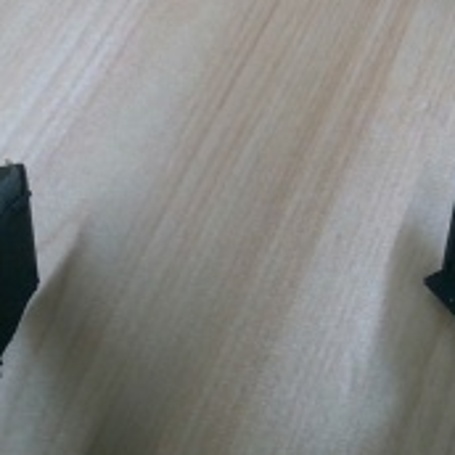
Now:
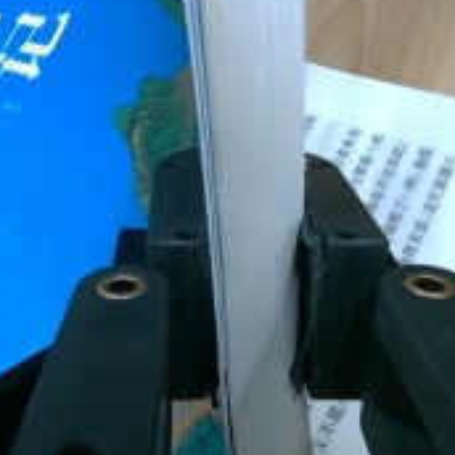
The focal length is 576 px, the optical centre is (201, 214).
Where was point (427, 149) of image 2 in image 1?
out of view
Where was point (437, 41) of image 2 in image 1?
out of view
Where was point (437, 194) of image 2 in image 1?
out of view
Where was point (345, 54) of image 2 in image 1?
out of view
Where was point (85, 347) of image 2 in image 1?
on the gripper
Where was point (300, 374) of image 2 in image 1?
on the gripper
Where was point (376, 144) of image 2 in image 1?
out of view
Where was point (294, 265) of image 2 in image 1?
moved
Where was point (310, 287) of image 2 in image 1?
on the gripper
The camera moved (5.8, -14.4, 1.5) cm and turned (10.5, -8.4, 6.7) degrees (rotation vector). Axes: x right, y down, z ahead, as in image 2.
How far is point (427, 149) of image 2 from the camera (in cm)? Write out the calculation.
In image 1: out of view, so can't triangulate
Depth ≈ 17.5 cm
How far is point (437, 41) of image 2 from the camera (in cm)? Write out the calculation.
In image 1: out of view, so can't triangulate
Depth ≈ 19.6 cm
